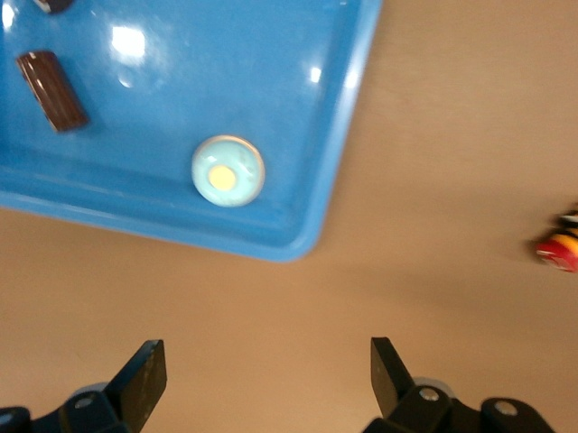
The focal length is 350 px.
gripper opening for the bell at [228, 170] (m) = 0.061
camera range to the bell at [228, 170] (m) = 0.289
